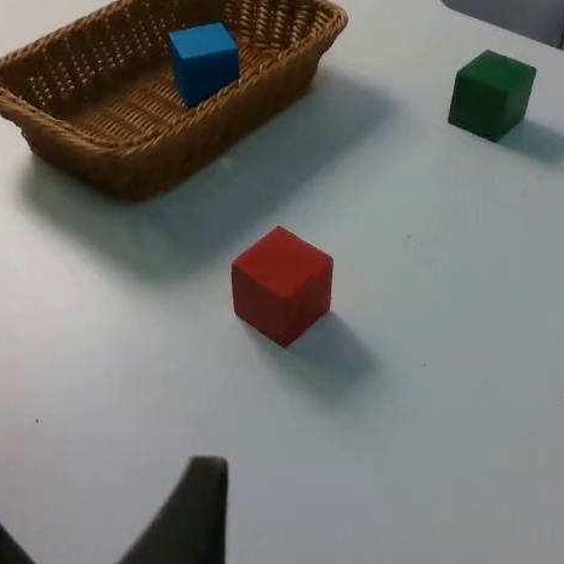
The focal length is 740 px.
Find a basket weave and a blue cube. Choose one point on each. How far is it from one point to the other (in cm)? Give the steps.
Basket weave: pixel (94, 102), depth ≈ 68.5 cm
Blue cube: pixel (204, 51), depth ≈ 63.5 cm
Difference across the image ≈ 10.9 cm
Depth difference = 68.5 − 63.5 = 5.0 cm
Distance = √(difference across the image² + depth difference²) = √(10.9² + 5.0²) = 12.0 cm
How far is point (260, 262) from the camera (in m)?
0.484
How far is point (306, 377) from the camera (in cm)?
48.1
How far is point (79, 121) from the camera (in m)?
0.663
